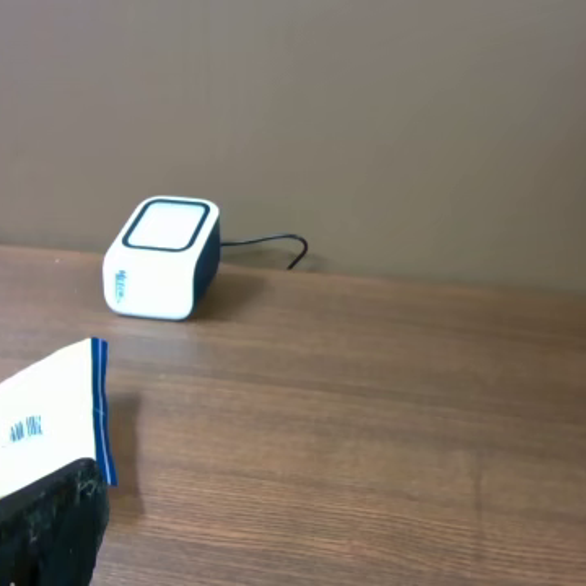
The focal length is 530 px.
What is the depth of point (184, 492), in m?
0.323
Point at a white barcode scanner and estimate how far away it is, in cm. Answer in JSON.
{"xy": [165, 251], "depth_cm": 50.3}
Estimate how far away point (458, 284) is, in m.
0.633
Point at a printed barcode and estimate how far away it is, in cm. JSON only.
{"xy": [28, 428], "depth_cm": 30.2}
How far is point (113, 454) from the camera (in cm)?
34.6
